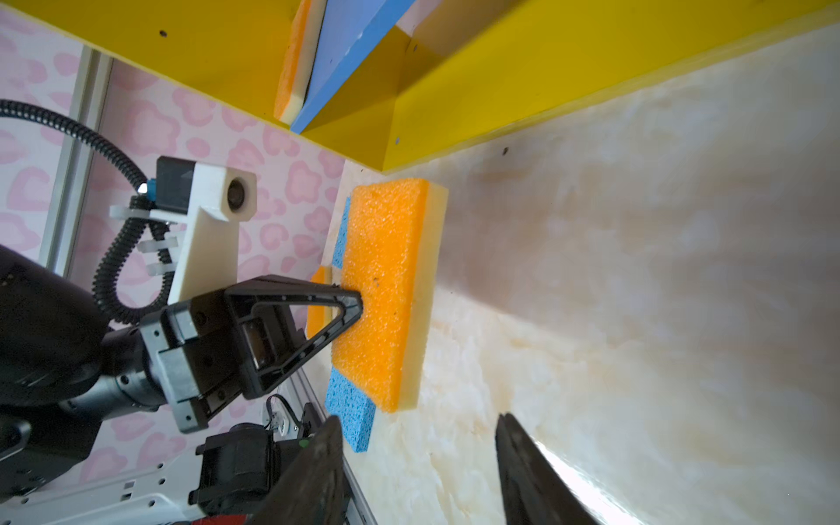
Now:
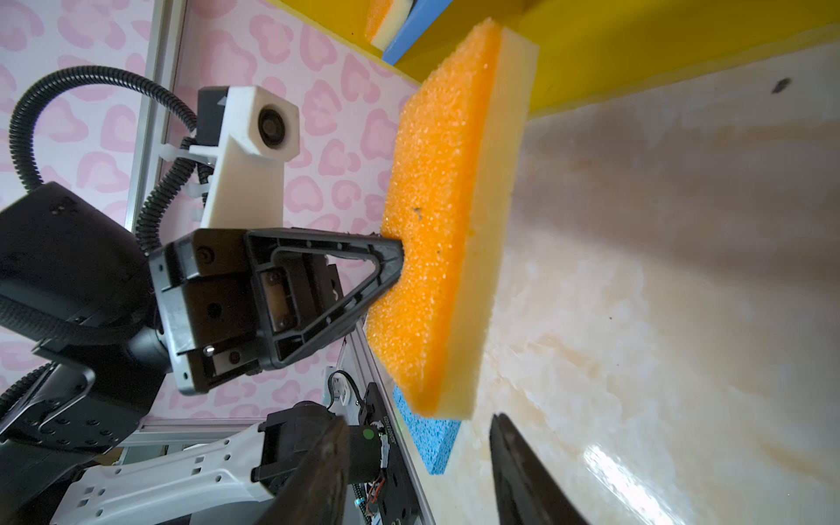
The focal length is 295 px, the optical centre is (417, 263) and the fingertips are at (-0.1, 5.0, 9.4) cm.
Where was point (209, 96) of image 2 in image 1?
[169, 167]
